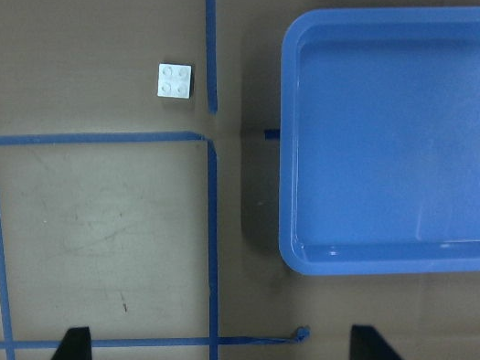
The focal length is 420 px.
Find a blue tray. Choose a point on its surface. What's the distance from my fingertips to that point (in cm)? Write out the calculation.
Where the fingertips would meet: pixel (222, 331), depth ≈ 16.0 cm
Blue tray: pixel (379, 197), depth ≈ 46.6 cm
Forward = object depth − fingertip depth = 46.6 − 16.0 = 30.6 cm
Right of the fingertips ≈ 19.6 cm
Down from the fingertips ≈ -3.7 cm
Distance = √(forward² + right² + down²) = √(30.6² + 19.6² + (-3.7)²) = 36.5 cm
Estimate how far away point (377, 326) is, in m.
0.50
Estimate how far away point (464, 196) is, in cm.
46.5
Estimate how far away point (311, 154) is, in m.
0.46
